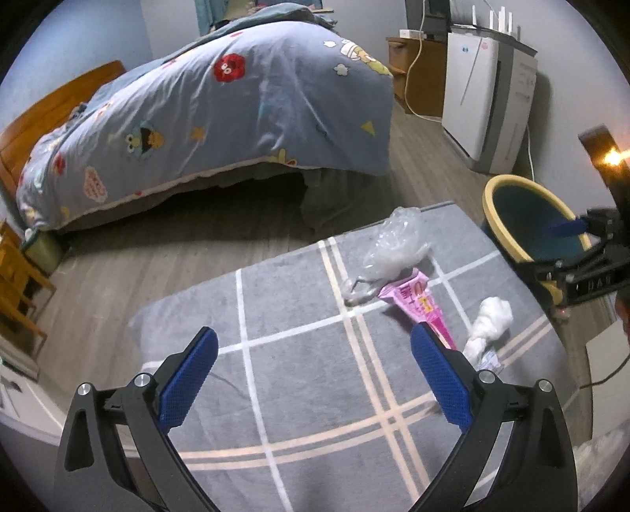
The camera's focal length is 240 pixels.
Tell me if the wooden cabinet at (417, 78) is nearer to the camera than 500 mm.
no
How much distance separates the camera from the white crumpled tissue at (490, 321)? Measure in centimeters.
approx. 19.5 cm
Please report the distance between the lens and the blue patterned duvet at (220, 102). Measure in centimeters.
approx. 42.7 cm
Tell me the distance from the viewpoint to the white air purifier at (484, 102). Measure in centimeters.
approx. 55.9 cm
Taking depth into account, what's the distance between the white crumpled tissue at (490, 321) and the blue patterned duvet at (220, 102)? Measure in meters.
approx. 0.613 m
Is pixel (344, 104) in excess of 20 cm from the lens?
yes
